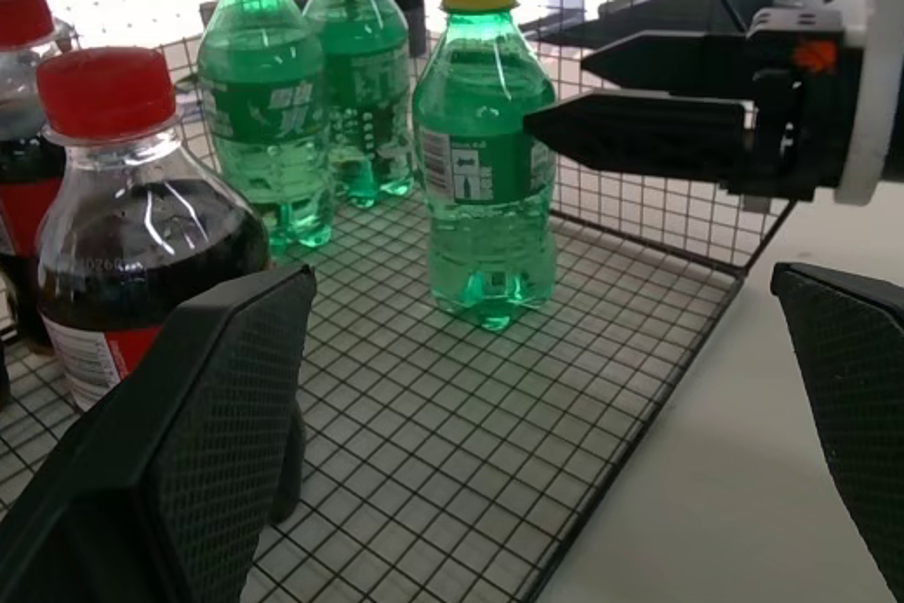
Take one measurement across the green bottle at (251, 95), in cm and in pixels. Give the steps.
Physical size ≈ 5.5 cm
Edge pixels: (204, 99), (324, 89)
Size in pixels = √((324 − 204)² + (99 − 89)²) = 120 px
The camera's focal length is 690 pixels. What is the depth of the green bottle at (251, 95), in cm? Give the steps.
Distance from the camera = focal length × physical size ÷ size in pixels = 690 × 5.5 ÷ 120 = 31.6 cm
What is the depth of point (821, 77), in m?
0.205
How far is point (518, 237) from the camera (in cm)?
30.4
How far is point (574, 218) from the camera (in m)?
0.402
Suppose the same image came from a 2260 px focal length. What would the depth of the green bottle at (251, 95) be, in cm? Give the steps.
Distance from the camera = focal length × physical size ÷ size in pixels = 2260 × 5.5 ÷ 120 = 103.6 cm
